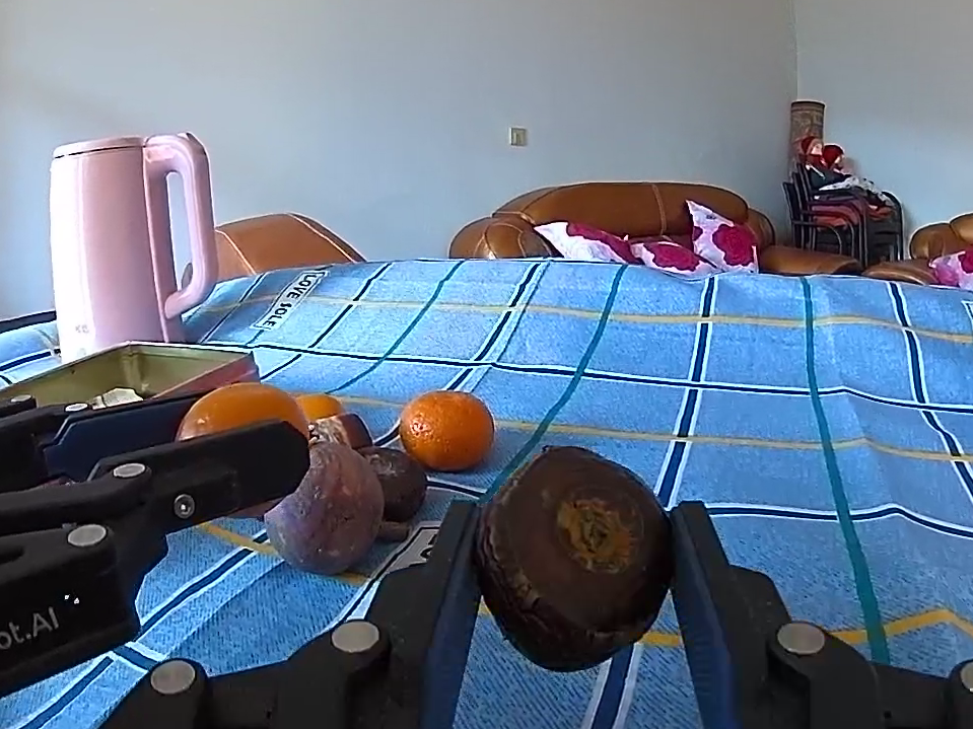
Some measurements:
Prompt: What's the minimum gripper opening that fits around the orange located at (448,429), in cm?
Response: 4.7 centimeters

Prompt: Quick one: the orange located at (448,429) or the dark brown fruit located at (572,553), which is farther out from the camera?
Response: the orange

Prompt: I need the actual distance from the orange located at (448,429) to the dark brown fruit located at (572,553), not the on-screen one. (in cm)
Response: 19.9 centimeters

